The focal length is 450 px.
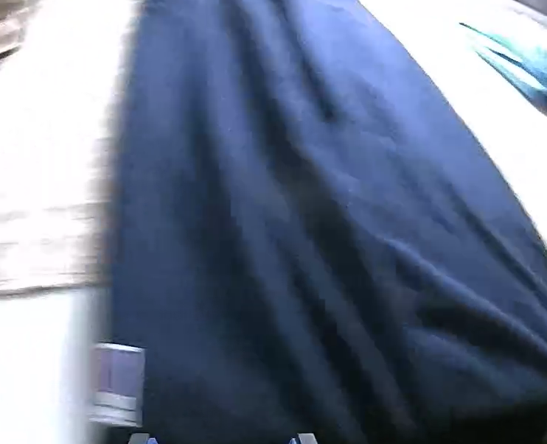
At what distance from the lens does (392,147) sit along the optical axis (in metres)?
0.27

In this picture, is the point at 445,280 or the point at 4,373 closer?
the point at 4,373

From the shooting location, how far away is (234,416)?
15.4cm

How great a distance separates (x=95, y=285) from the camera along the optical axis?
18.3 cm

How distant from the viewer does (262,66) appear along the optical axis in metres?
0.31

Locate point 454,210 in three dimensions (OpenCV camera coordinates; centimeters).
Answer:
(10.3, -1.0, 24.8)

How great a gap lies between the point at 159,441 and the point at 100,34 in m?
0.33

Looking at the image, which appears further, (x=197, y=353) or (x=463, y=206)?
(x=463, y=206)

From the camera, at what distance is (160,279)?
0.612ft

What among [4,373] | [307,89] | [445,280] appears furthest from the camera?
[307,89]

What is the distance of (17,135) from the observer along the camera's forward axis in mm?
242

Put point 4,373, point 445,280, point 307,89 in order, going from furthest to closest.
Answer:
point 307,89, point 445,280, point 4,373

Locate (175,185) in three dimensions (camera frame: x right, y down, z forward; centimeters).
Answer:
(-4.8, -1.9, 22.4)

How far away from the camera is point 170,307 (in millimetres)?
179

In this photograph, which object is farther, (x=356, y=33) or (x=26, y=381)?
(x=356, y=33)

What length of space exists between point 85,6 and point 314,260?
1.176 feet

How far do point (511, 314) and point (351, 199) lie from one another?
102mm

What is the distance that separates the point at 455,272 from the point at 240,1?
31.4cm

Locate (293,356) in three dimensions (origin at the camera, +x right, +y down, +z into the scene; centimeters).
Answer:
(0.8, 5.3, 17.4)

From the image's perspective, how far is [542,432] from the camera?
201 millimetres

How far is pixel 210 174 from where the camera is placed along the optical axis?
23.2cm

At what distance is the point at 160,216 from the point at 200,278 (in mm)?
40

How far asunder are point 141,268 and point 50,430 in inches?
3.09
